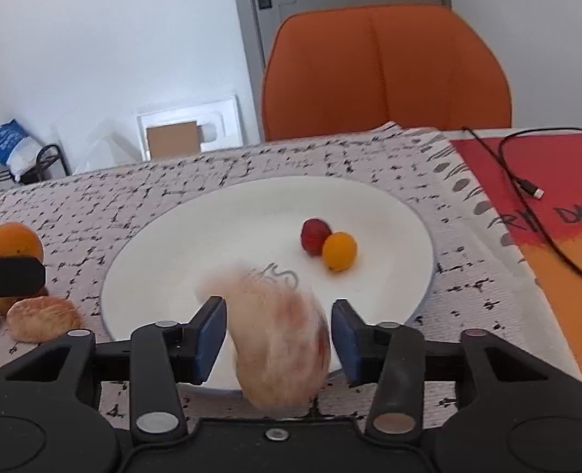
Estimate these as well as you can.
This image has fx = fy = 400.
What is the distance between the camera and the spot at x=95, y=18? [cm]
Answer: 144.0 cm
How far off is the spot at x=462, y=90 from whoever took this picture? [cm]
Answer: 68.2 cm
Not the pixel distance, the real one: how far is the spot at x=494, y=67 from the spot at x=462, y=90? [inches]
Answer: 3.2 in
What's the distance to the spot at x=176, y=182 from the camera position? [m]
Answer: 0.434 m
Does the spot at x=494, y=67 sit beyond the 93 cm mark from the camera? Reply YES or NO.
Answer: NO
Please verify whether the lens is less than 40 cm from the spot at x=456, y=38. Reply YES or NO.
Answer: NO
